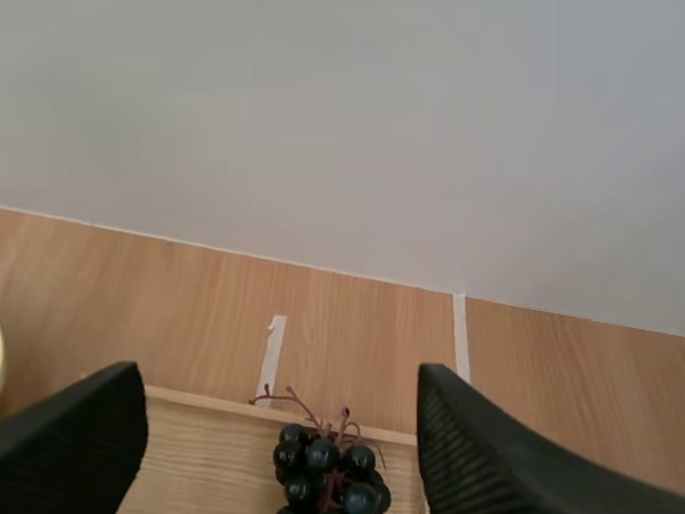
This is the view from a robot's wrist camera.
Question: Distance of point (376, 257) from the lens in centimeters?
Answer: approx. 46.7 cm

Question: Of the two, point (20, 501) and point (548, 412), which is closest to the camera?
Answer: point (20, 501)

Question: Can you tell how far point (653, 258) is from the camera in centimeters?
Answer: approx. 43.3 cm

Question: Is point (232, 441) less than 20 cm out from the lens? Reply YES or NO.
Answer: NO

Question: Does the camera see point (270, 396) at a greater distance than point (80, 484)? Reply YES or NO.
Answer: YES

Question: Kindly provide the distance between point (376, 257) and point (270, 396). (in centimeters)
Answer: approx. 16.0 cm

